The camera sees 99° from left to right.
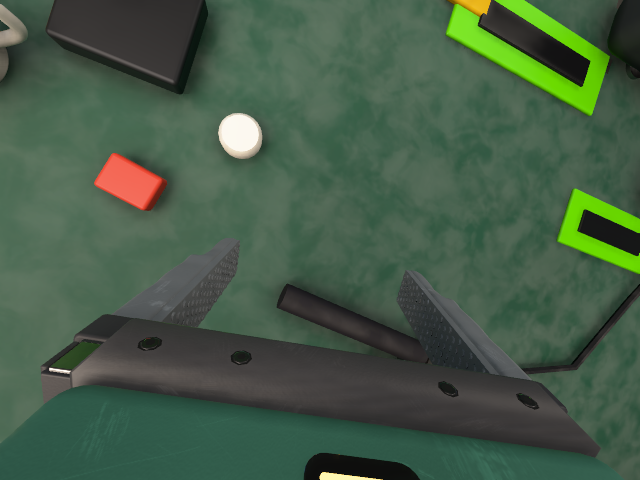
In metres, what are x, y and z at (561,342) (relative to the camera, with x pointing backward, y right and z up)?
(-0.458, 0.402, -0.171)

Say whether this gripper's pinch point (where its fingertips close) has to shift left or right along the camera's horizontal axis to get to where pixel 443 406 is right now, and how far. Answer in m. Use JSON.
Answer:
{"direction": "right", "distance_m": 0.027}

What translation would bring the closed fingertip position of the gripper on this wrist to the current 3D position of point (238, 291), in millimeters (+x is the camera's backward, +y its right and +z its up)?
(-153, -101, -42)

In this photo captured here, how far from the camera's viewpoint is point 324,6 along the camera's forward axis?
33.8 cm

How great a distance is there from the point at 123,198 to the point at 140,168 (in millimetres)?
36

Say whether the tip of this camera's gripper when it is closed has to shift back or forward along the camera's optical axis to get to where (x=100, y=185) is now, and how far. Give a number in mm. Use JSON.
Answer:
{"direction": "forward", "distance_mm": 94}

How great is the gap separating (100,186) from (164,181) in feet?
0.19

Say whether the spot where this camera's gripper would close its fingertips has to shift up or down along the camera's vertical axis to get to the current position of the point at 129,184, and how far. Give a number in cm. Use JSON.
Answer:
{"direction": "up", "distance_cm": 7.9}

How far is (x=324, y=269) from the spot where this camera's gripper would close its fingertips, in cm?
17.6

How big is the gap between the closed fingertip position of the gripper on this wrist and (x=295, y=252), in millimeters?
168

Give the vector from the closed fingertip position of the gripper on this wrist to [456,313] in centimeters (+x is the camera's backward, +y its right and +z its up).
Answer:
(5.2, 6.5, -1.4)

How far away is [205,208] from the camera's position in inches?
12.70

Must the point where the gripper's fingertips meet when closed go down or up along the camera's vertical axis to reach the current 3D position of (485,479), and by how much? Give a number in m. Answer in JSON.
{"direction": "down", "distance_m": 0.020}

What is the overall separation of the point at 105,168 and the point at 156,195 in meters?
0.05

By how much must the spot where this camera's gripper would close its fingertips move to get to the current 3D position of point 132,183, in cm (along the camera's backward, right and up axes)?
(-10.0, -19.5, 8.0)

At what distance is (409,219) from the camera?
382 millimetres

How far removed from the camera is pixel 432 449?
0.05 metres

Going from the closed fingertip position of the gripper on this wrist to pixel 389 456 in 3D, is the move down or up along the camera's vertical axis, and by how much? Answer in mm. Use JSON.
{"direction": "down", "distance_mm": 16}

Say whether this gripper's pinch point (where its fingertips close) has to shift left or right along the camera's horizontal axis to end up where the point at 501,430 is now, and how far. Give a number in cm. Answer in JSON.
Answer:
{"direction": "right", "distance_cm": 3.8}

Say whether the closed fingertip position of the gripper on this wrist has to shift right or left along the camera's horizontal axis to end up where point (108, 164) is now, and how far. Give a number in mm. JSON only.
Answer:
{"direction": "left", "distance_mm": 216}
